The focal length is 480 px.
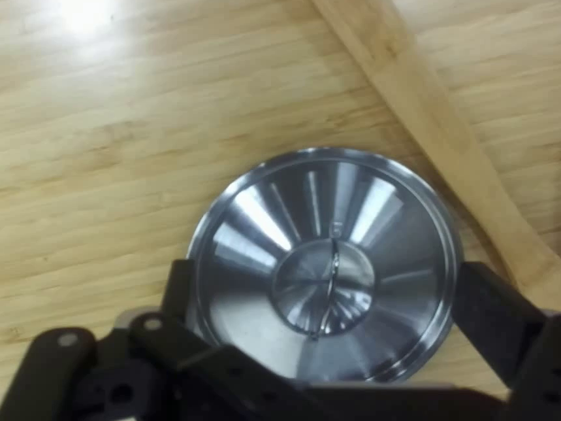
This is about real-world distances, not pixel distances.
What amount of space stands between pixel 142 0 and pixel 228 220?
9.1 centimetres

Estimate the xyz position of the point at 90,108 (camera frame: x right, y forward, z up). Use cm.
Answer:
(-7.6, 18.7, 4.1)

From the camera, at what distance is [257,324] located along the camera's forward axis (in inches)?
8.37

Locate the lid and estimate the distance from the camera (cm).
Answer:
(397, 242), 20.8 cm

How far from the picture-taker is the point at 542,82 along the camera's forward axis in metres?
0.202

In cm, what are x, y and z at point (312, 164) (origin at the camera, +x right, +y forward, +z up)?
(1.3, 19.7, 1.9)

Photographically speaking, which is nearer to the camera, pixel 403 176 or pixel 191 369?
pixel 191 369

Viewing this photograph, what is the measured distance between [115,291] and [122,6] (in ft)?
0.386

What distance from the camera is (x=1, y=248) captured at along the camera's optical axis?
198 millimetres

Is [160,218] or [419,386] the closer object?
[419,386]

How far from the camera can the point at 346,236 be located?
20.4 centimetres

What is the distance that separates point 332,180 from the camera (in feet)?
0.652

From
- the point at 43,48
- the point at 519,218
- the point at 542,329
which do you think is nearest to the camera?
the point at 542,329

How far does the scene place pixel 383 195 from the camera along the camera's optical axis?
0.664 ft

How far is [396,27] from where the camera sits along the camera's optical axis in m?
0.182

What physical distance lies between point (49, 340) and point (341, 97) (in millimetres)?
141

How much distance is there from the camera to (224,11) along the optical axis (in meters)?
0.183
